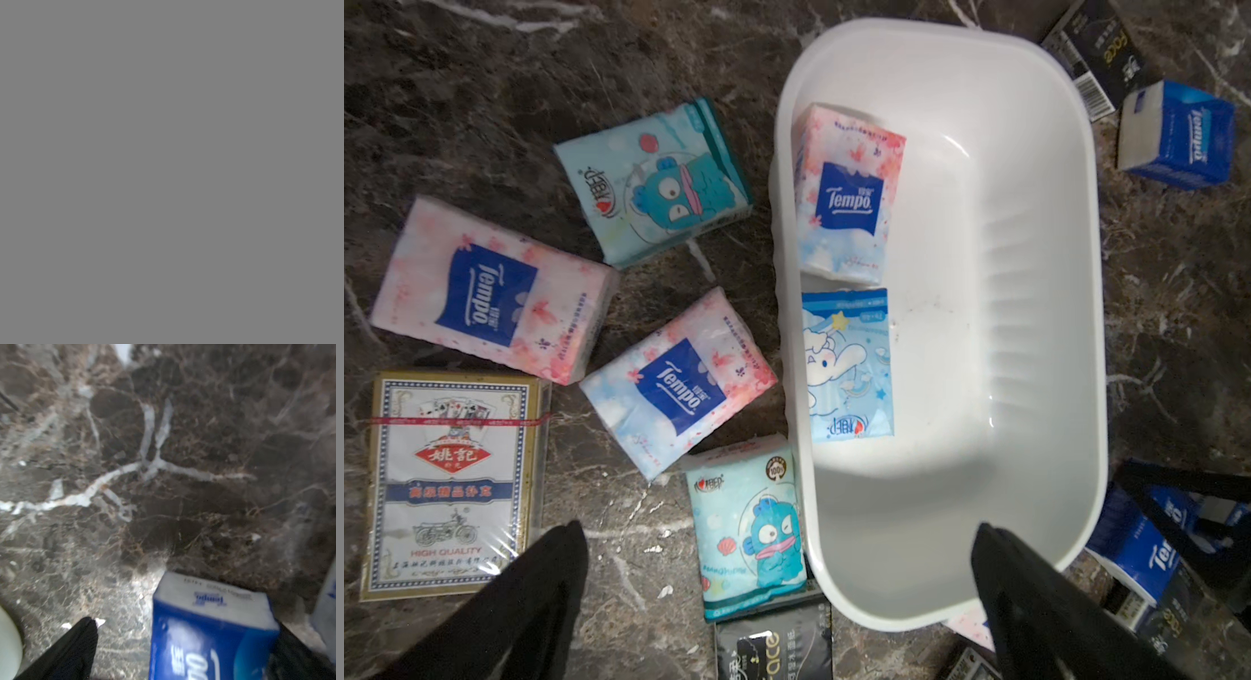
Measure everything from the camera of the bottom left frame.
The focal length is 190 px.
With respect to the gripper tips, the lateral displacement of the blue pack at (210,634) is 1.3cm to the right.
